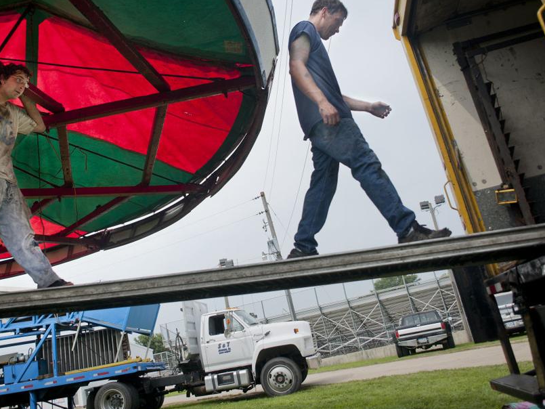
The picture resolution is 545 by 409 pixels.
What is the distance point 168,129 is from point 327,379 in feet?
30.6

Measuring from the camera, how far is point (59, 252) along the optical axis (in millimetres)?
10264

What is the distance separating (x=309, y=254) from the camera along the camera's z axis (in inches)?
164

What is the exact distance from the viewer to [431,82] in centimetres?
505

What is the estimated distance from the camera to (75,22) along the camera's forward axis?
223 inches

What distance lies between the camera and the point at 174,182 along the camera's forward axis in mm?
8194

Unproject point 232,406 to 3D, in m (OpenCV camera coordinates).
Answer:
(-0.80, 3.99, 10.20)

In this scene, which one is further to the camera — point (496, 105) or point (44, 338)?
point (44, 338)

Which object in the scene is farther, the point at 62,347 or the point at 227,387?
the point at 62,347

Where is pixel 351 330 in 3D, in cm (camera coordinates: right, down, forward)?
(484, 777, 3220)

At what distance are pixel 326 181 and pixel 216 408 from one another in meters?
7.57

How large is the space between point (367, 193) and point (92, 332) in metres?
13.0

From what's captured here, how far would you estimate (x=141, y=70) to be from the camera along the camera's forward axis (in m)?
5.09

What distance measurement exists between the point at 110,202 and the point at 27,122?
3.83 meters

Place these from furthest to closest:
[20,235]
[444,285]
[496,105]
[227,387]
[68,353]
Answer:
[444,285]
[68,353]
[227,387]
[496,105]
[20,235]

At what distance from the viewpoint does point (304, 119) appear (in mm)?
4443

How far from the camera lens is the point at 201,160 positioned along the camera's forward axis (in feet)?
25.2

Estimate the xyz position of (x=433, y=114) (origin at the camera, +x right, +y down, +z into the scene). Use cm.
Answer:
(152, -86, 491)

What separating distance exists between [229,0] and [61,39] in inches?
121

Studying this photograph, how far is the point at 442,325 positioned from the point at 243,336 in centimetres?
946

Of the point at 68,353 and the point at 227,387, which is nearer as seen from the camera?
the point at 227,387

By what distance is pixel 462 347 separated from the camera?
1835 centimetres

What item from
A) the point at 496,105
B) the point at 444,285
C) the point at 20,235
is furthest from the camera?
the point at 444,285
